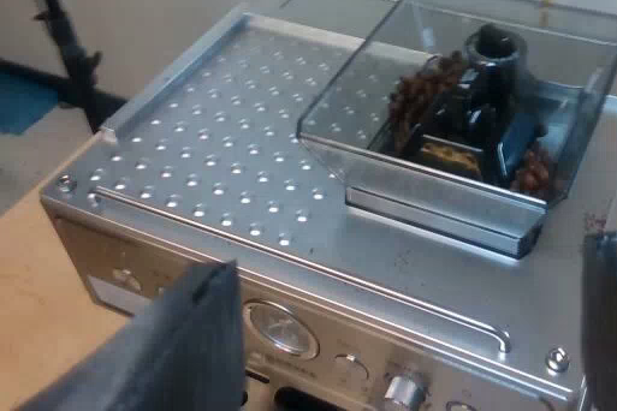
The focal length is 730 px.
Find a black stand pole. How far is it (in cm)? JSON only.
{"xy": [78, 65], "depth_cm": 136.2}
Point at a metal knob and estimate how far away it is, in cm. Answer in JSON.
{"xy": [402, 392], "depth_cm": 36.1}
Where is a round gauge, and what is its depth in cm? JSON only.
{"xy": [268, 320], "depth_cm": 39.0}
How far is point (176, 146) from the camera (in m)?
0.447
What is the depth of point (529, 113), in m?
0.423
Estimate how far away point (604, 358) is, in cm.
10.9
